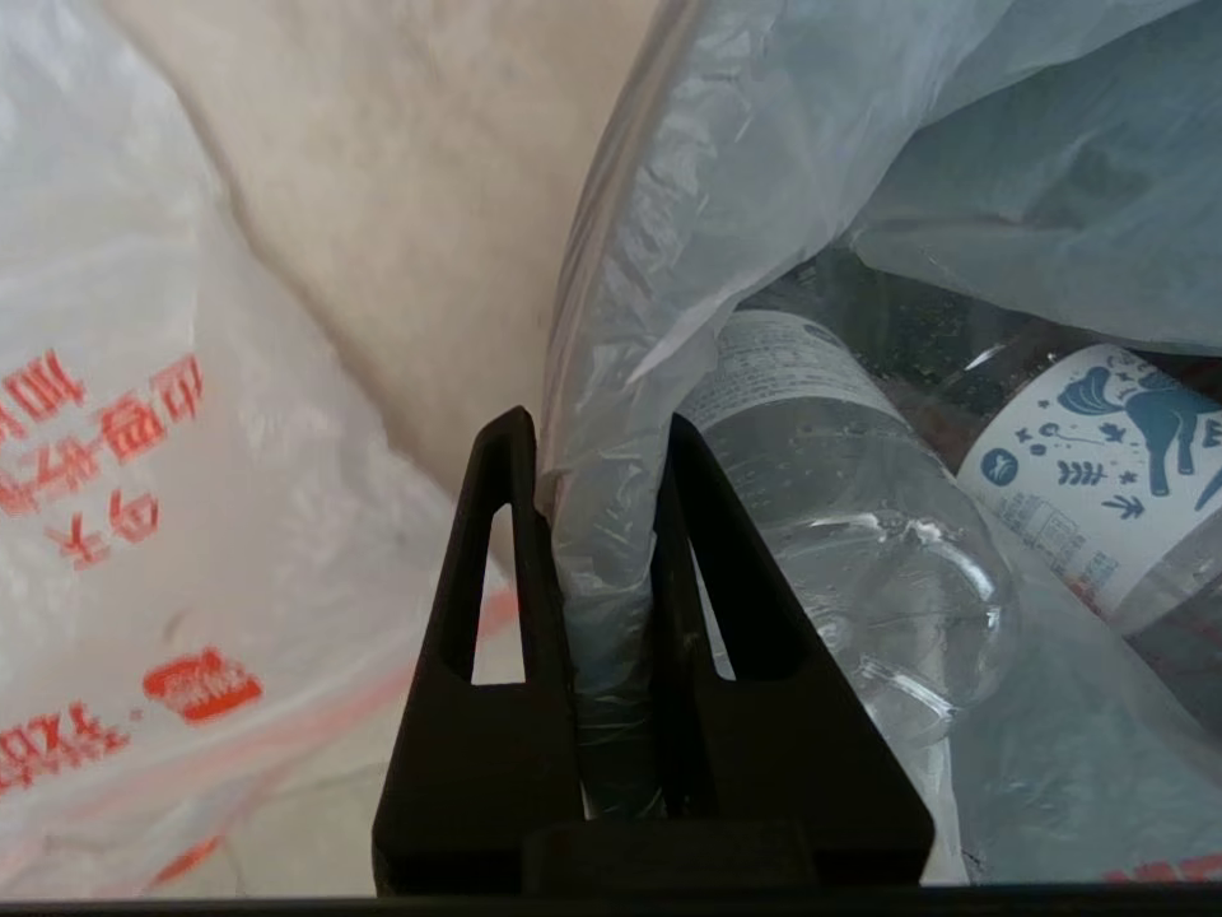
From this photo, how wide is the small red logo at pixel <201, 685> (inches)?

1.4 inches.

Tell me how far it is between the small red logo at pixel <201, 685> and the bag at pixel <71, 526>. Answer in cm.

8.5 centimetres.

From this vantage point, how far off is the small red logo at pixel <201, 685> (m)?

0.335 metres.

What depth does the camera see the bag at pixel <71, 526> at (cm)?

34.2 centimetres.

